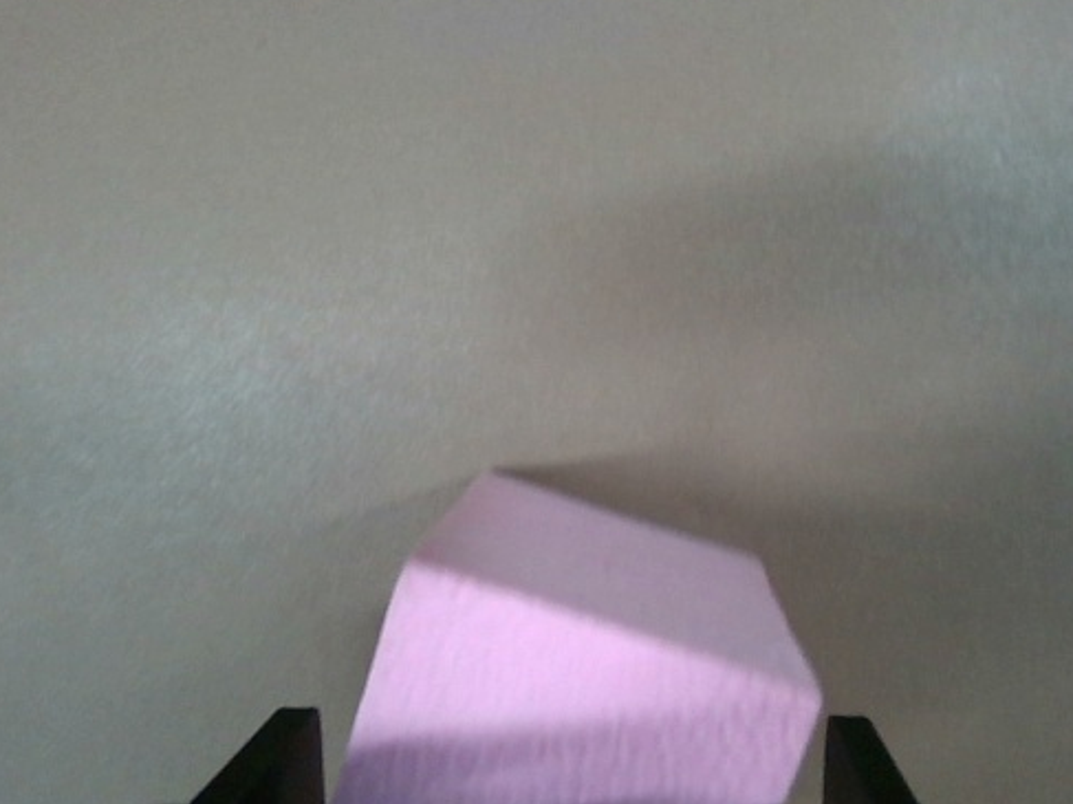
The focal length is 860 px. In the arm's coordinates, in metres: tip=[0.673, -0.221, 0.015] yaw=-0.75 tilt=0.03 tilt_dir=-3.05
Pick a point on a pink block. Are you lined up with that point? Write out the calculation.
Pink block: pixel (580, 743)
Spot straight below the gripper: (574, 757)
Offset right in the image ≈ 0.005 m
Offset up in the image ≈ 0.025 m
Image right, in the arm's axes = (cos(yaw), sin(yaw)) = (cos(-0.75), sin(-0.75)) = (0.732, -0.682)
Image up, in the arm's axes = (-sin(yaw), cos(yaw)) = (0.682, 0.732)
Move = offset right × image right + offset up × image up = 0.005 × (0.732, -0.682) + 0.025 × (0.682, 0.732) = (0.021, 0.015) m
New position = tip + move = (0.673, -0.221) + (0.021, 0.015) = (0.694, -0.206) m
Distance to move = √(0.021² + 0.015²) = 0.026 m
Lined up (within 0.02 m)? 0.026 ≥ 0.02, so no
